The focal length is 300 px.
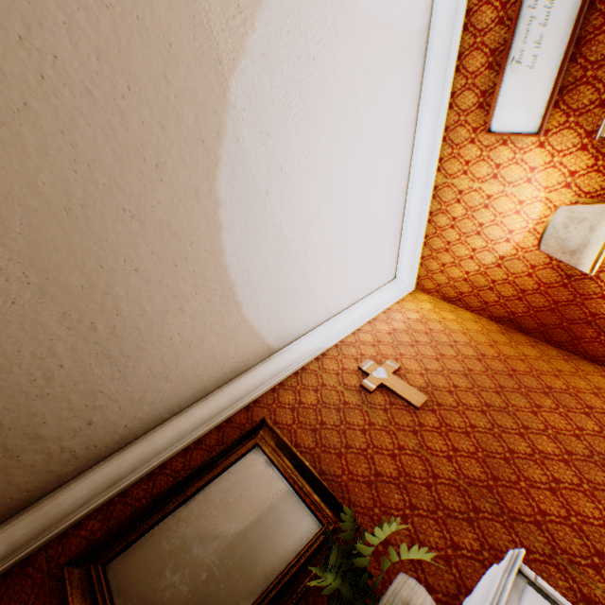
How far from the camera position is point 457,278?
3.40 meters

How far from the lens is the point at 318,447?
2.24 metres

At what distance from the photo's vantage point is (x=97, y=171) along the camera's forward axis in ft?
4.83

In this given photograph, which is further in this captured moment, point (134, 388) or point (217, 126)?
point (134, 388)

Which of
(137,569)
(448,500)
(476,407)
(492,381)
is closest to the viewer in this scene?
(137,569)

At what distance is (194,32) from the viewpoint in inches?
59.2

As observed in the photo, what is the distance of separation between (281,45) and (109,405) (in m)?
2.50

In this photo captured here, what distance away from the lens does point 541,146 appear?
7.89 ft

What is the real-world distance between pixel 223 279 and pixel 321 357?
4.31 ft

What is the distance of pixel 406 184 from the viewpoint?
326 cm

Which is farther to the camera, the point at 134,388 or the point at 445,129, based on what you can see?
the point at 445,129

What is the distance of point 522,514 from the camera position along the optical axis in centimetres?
183

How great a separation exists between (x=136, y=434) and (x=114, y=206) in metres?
1.64

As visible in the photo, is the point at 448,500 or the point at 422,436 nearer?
the point at 448,500

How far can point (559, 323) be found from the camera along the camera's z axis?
2.82 meters

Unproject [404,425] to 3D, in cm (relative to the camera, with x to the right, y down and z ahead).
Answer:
(79, 96, 234)

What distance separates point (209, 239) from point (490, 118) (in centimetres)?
252

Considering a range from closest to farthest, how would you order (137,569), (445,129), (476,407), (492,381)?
(137,569) < (476,407) < (492,381) < (445,129)

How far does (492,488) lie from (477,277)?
2039mm

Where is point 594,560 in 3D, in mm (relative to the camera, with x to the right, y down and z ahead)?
(1578, 1394, 1637)

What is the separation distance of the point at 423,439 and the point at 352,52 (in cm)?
285

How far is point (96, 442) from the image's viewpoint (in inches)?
80.8

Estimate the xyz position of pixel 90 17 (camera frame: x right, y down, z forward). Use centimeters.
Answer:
(-88, -118, 125)
